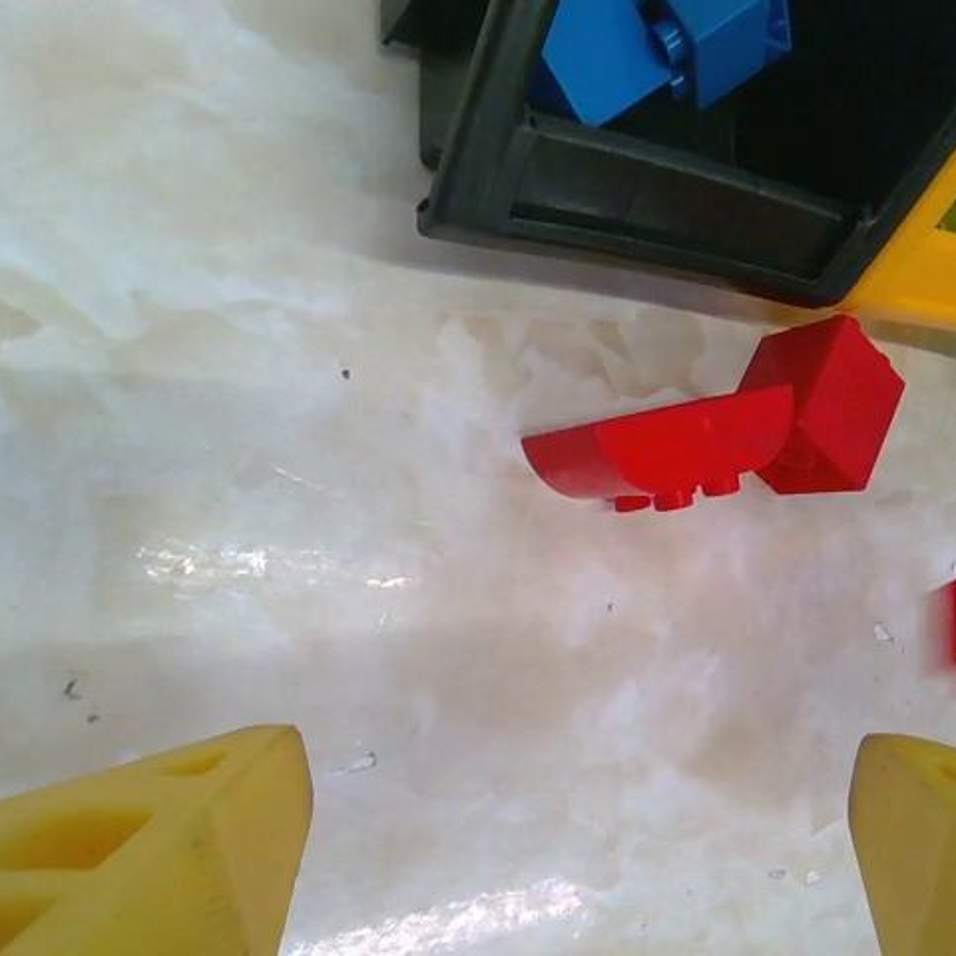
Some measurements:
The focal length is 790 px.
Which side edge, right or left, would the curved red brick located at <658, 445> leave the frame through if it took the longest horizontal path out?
left
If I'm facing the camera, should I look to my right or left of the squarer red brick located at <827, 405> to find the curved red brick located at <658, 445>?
right
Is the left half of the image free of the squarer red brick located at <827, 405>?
yes
